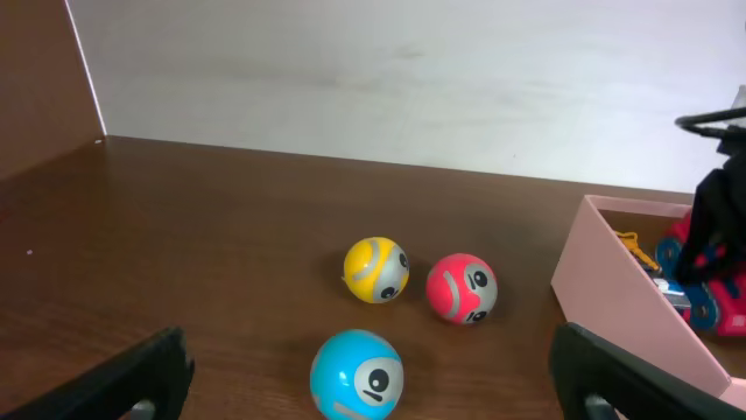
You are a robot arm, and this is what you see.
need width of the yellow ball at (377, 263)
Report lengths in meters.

Approximately 0.056 m.

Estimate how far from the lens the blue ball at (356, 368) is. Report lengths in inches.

Approximately 8.7 in.

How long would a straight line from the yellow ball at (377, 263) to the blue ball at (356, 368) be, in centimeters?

Approximately 11.2 cm.

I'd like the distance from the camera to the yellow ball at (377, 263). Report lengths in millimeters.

Approximately 321 mm.

